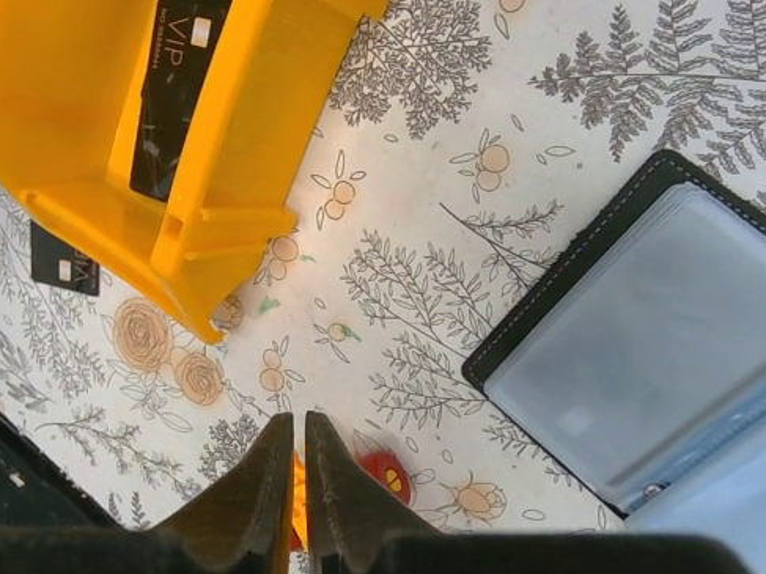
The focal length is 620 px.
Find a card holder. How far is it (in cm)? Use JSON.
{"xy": [658, 340], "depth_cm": 19.9}
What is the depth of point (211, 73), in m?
0.183
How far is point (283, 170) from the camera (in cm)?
24.6
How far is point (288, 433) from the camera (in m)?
0.129
